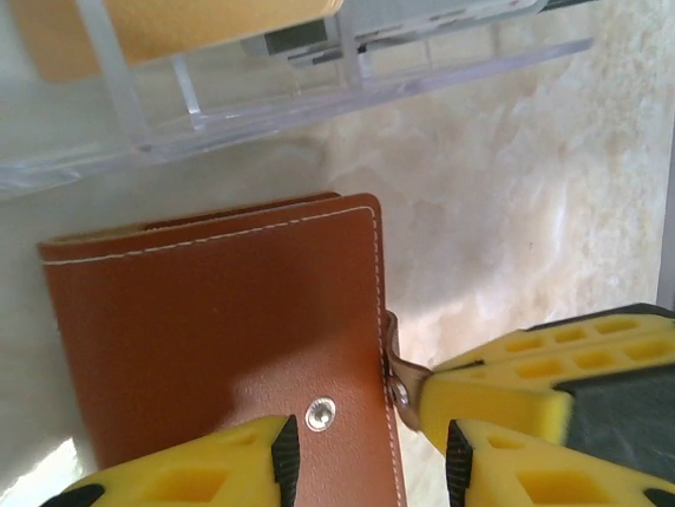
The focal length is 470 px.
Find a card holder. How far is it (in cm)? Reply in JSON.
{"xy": [208, 322], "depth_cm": 9.5}
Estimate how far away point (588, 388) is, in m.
0.091
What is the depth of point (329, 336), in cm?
11.5
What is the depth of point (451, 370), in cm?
11.8
